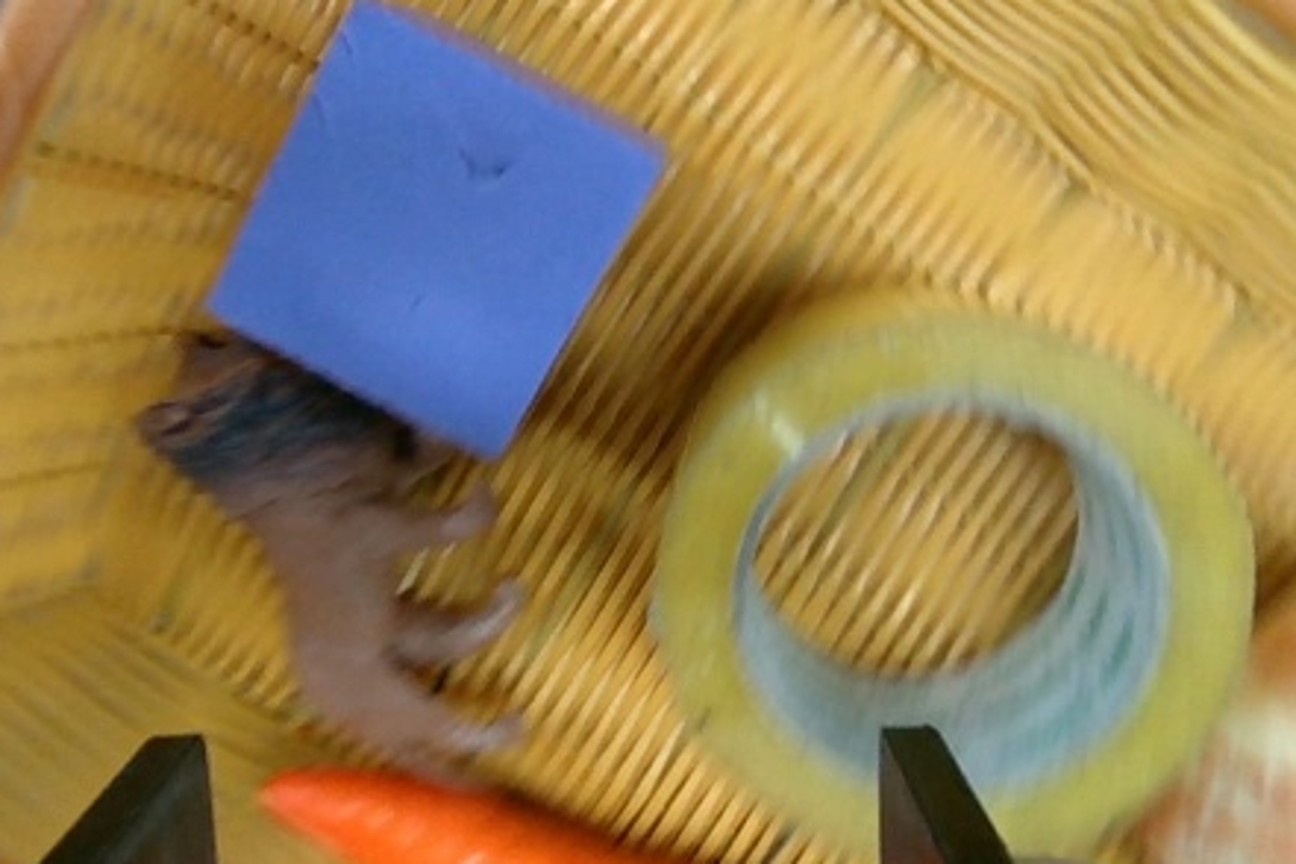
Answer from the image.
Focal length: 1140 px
Prompt: If a sheet were pulled sideways across the picture so it covered the tape before the purple cube seen at [445, 210], which side would it come from, left or right?
[A] right
[B] left
Response: A

Prompt: If one sentence says the tape is not left of centre and another says the tape is not right of centre, which sentence is correct, the first or the second?
[A] the second
[B] the first
Response: B

Prompt: If you crop this photo from the top edge downward, is the tape the last of the two to be cut away, compared with the purple cube seen at [445, 210]?
[A] yes
[B] no
Response: A

Prompt: Starting from the centre of the picture, which direction leads away from the yellow basket seen at [947, 36], left or right?
[A] left
[B] right
Response: A

Prompt: Which side edge, right or left, would the purple cube seen at [445, 210] leave the frame through if it took the longest horizontal path out?
[A] right
[B] left
Response: A

Prompt: Moving your eyes upward from the bottom of the picture, which do you hit first: the purple cube seen at [445, 210] or the tape?
[A] the tape
[B] the purple cube
Response: A

